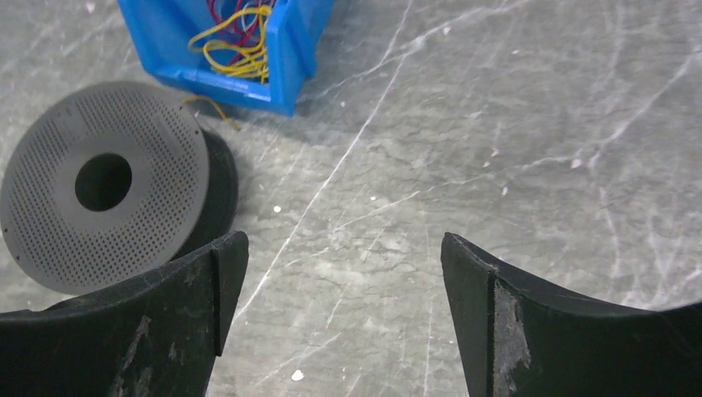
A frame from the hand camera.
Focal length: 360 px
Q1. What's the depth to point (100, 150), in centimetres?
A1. Approximately 32.7 centimetres.

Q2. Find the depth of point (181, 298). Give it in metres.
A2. About 0.095 metres.

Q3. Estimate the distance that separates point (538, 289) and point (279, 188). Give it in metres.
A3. Roughly 0.317 metres in a straight line.

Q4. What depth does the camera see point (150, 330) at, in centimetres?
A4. Looks like 8.0 centimetres.

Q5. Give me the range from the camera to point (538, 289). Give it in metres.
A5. Looks like 0.083 metres.

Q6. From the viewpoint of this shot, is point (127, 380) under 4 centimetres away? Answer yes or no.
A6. No.

